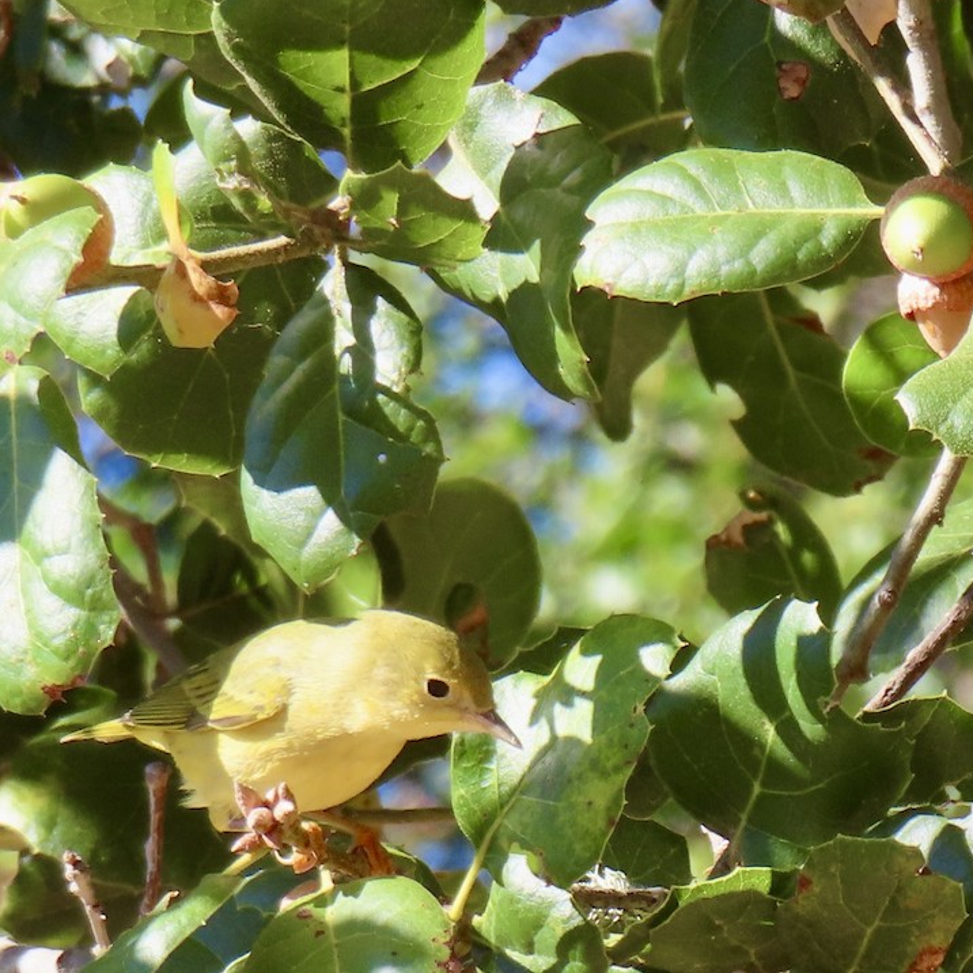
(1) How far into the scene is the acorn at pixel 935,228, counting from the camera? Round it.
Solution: The acorn at pixel 935,228 sits about 46 cm away.
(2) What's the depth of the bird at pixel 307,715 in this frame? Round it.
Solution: That's 60 cm.
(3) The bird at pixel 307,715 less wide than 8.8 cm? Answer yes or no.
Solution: yes
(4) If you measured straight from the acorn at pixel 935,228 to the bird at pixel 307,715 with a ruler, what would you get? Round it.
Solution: It comes to 20 cm.
